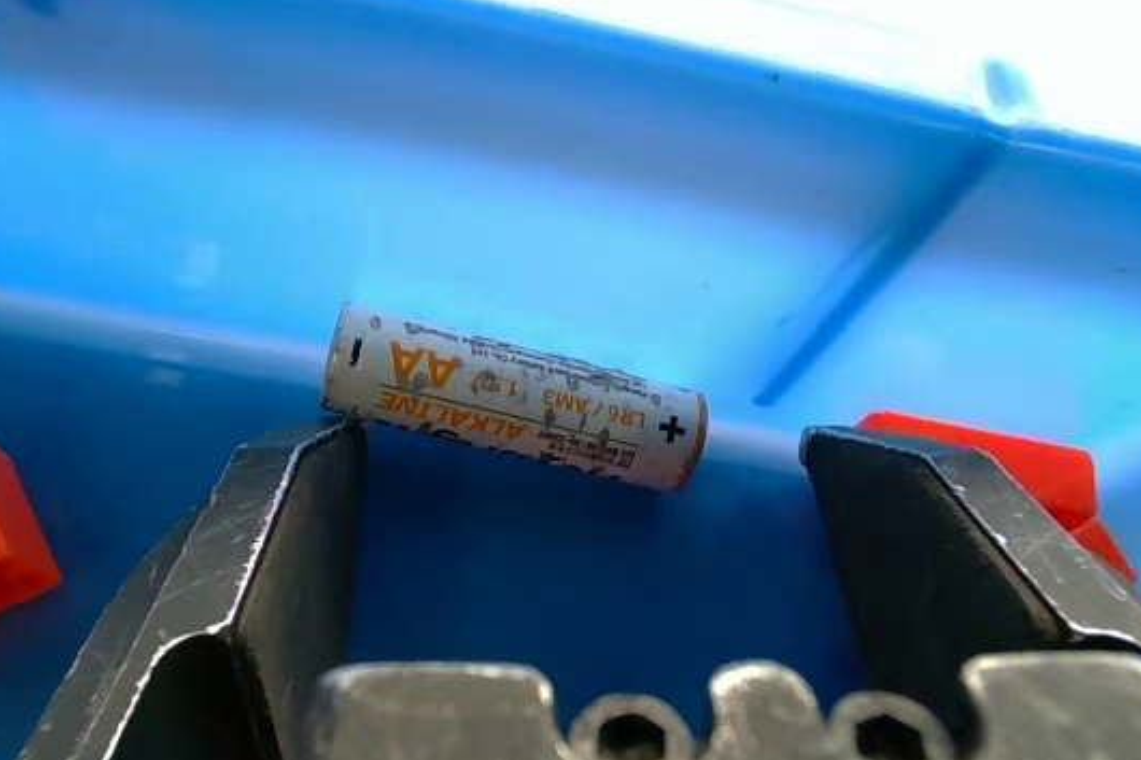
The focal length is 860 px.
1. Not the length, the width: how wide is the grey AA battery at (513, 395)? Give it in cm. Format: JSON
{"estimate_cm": 1.2}
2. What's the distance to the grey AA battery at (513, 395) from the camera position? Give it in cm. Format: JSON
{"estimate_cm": 10.0}
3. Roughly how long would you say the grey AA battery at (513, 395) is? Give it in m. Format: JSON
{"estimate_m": 0.046}
